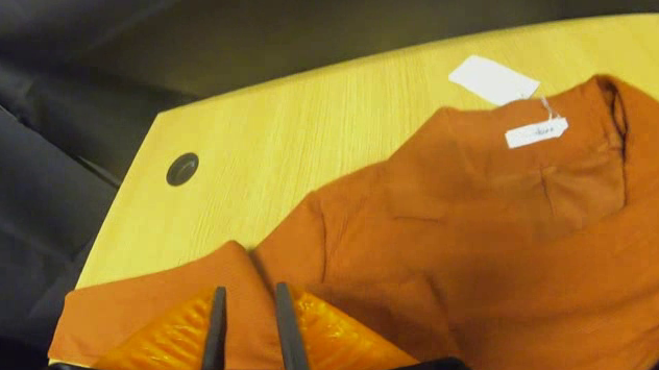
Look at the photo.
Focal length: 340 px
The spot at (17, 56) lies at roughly 12.2 in from the camera.
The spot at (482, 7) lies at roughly 10.7 in from the camera.
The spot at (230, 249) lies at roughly 10.8 in from the camera.
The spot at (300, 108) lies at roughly 14.1 in from the camera.
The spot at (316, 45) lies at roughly 13.5 in from the camera.
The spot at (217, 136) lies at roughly 15.5 in from the camera.
